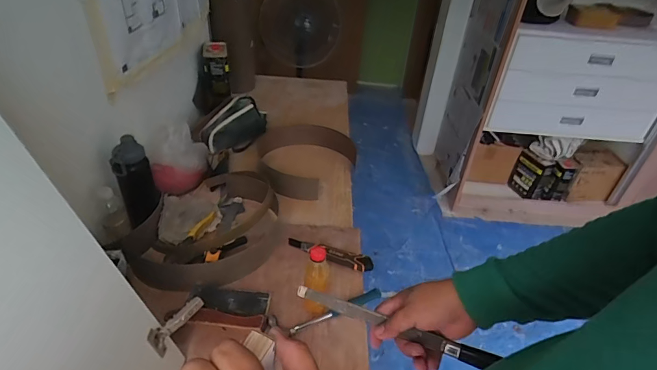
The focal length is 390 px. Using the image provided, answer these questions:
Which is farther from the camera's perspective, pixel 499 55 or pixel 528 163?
pixel 528 163

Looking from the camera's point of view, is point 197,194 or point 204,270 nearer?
point 204,270

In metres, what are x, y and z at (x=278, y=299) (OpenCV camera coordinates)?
(-0.110, 0.252, 0.850)

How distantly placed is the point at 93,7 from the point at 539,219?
2065 millimetres

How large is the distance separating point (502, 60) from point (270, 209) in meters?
1.13

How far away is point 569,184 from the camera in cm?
192.8

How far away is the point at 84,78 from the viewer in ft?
2.80

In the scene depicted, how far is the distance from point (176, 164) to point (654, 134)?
2.04 meters

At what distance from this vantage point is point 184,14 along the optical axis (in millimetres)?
1233

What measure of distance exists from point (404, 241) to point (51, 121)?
4.924 ft

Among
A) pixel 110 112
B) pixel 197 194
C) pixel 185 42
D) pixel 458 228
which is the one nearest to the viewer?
pixel 110 112

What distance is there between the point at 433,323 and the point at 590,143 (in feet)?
6.28

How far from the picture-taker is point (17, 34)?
2.437 ft

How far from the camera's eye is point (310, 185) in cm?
115.0

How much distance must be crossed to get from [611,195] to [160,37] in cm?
210.3

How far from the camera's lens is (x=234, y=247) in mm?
973

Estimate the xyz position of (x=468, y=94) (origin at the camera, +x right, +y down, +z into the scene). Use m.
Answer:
(0.729, -0.472, 2.017)

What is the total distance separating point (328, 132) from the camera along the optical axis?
1344 millimetres

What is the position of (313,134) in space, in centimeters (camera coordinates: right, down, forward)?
(-5.1, -17.7, 134.8)

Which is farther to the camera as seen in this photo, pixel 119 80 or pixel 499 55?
pixel 499 55

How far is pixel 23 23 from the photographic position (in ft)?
2.45

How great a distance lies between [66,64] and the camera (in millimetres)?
812

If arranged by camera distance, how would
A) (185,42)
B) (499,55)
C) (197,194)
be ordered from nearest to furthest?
1. (197,194)
2. (185,42)
3. (499,55)
